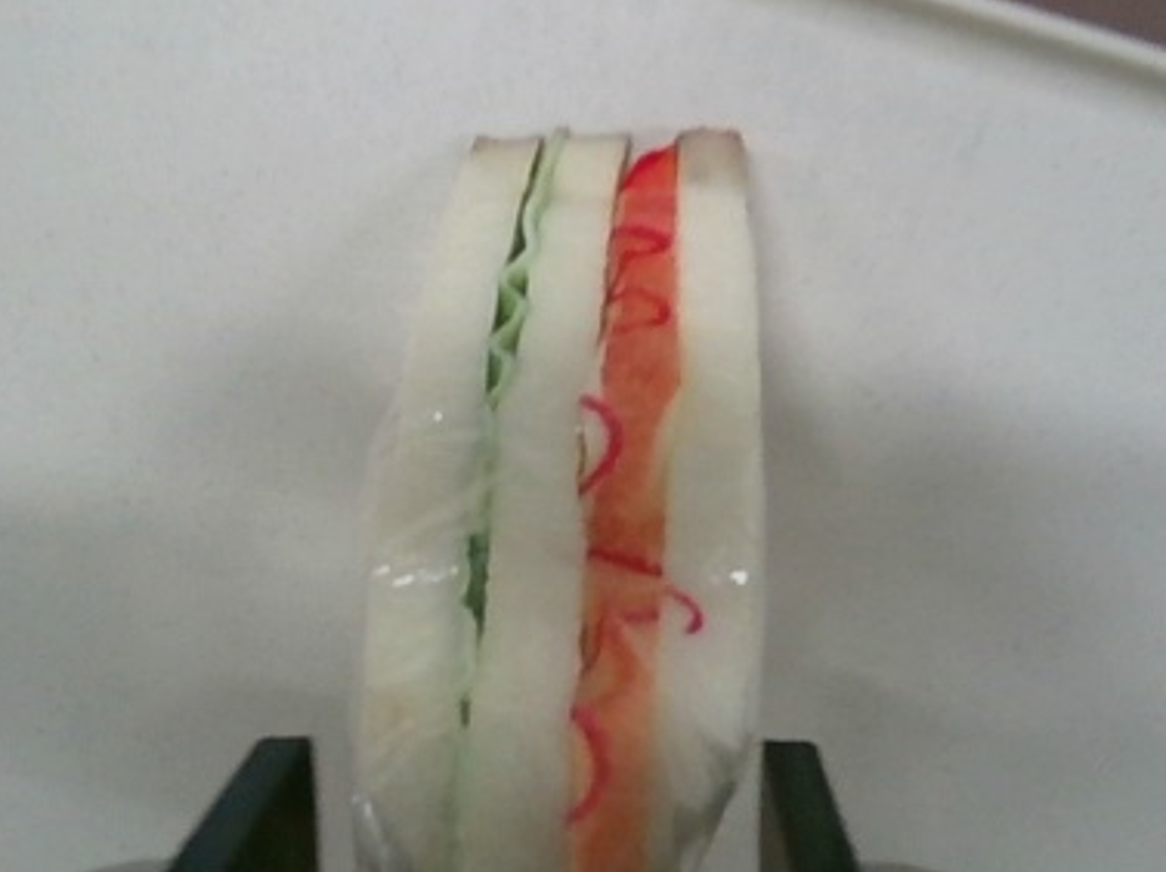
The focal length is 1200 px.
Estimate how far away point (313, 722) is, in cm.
22.3
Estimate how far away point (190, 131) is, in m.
0.203
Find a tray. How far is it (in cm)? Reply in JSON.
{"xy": [7, 109], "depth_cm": 20.2}
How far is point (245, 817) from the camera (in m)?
0.132
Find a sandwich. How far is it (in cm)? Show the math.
Pixel: (564, 635)
Edge pixels: (363, 629), (762, 629)
Size in the image = 762 - 363 = 399 px
Physical size ≈ 4.8 cm
Depth = focal length × physical size / size in the image = 1200 × 4.8 / 399 = 14.4 cm
